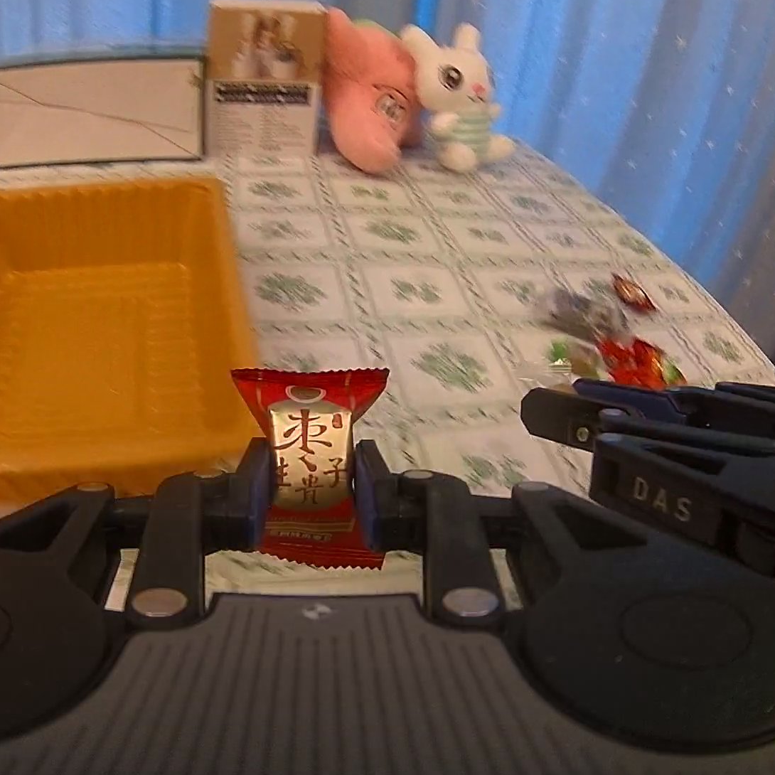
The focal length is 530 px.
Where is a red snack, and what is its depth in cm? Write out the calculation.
Pixel: (307, 412)
Opposite edges: (310, 372), (310, 564)
Apparent span = 564 - 372 = 192 px
Actual span ≈ 5.7 cm
Depth = focal length * actual span / apparent span = 530 * 5.7 / 192 = 15.7 cm
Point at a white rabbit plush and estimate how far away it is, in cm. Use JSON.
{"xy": [453, 75], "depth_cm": 56.9}
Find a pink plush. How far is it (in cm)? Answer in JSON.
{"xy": [370, 69], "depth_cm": 59.1}
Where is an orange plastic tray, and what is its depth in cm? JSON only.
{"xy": [70, 338], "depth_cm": 33.9}
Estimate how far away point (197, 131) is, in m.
0.568
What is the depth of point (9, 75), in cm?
48.0
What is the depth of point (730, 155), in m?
0.816
